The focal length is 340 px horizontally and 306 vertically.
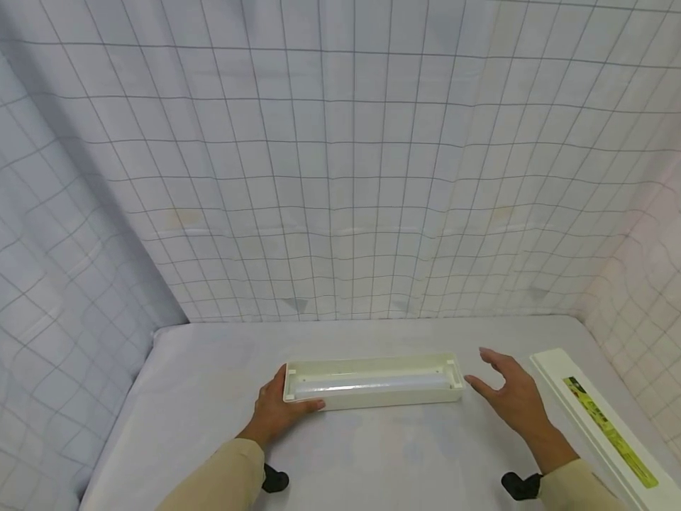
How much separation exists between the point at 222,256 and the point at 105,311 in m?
0.216

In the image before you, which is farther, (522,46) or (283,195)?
(283,195)

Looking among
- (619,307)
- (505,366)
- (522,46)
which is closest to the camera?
(522,46)

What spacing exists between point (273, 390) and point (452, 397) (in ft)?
1.146

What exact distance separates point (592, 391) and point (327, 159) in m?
0.720

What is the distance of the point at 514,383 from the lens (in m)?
0.499

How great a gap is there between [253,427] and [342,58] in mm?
629

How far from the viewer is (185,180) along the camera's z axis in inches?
22.50

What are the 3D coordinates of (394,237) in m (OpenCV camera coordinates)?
(0.106, -0.039, 0.654)

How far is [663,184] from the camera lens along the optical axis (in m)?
0.555

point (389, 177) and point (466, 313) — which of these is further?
point (466, 313)

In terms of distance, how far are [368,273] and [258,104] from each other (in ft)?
1.316

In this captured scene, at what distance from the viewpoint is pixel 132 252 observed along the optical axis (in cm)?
67.0

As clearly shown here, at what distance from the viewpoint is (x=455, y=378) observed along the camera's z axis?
0.676 metres

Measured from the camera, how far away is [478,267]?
71.9 centimetres

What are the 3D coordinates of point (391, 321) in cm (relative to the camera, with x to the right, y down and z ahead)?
(12.6, 18.0, 82.4)

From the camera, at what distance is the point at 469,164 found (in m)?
0.546

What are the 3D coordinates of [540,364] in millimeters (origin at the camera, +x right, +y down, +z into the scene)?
(427, 258, 689)

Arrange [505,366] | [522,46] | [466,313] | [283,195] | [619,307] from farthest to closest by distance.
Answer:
[466,313] → [619,307] → [283,195] → [505,366] → [522,46]

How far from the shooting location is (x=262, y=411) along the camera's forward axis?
60.4 centimetres

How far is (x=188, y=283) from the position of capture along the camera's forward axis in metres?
0.731

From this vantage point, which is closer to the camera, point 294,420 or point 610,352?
point 294,420

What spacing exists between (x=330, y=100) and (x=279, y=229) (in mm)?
265
